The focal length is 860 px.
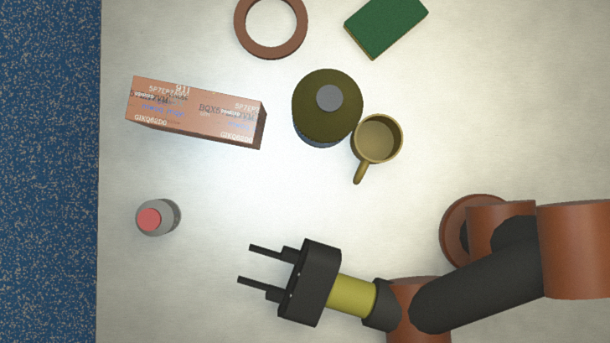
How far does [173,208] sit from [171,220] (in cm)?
3.3

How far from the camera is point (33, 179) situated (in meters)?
2.181

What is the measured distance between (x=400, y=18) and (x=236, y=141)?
0.336 m

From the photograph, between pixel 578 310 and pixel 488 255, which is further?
pixel 578 310

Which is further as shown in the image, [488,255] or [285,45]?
[285,45]

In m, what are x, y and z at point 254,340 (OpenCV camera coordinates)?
(-0.074, 0.248, 1.271)

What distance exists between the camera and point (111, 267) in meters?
1.271

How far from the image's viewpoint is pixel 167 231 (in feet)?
3.909

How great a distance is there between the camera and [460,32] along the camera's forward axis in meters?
1.279

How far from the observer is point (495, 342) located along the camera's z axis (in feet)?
4.179

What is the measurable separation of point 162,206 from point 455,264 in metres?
0.423

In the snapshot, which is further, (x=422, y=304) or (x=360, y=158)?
(x=360, y=158)

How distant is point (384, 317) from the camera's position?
1183mm

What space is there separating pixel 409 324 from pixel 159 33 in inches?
21.77

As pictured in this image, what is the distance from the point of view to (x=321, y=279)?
3.838 feet

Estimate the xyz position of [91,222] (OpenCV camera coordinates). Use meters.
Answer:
(-0.536, 0.128, 2.181)

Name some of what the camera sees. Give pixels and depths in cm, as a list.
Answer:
- bottle (157,217): 114.3 cm
- box (196,112): 107.2 cm
- sponge (385,18): 124.6 cm

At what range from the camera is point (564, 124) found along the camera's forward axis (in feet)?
4.195
